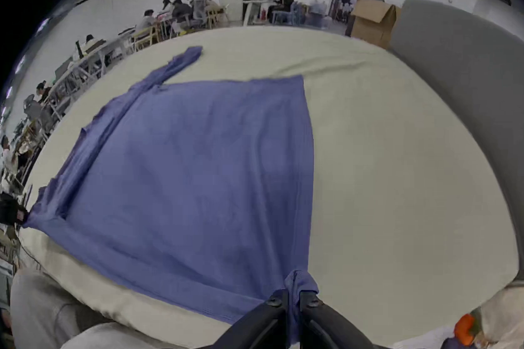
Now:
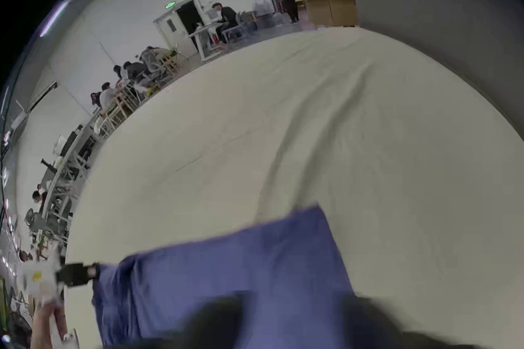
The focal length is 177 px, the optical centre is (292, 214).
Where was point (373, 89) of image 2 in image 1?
[360, 67]
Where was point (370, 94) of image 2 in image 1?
[356, 67]
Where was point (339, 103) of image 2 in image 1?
[334, 63]
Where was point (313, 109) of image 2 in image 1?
[317, 60]
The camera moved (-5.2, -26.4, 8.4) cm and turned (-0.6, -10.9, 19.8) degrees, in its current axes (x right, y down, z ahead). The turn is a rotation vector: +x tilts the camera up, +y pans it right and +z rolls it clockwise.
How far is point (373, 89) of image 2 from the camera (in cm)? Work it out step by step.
Match in image 1: (360, 67)
Lens distortion: too large to triangulate
Depth: about 27.9 cm
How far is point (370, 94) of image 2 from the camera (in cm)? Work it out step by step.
Match in image 1: (356, 67)
Lens distortion: too large to triangulate
Depth: about 27.4 cm
